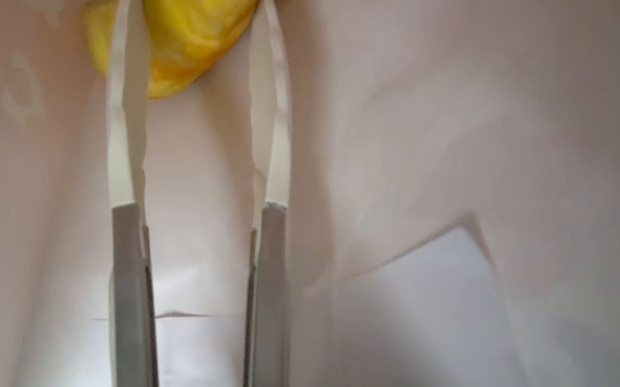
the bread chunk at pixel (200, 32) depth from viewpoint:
13.4 cm
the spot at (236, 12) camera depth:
13.6 cm
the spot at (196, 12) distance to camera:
13.1 cm
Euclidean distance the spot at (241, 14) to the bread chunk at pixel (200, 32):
1.6 cm
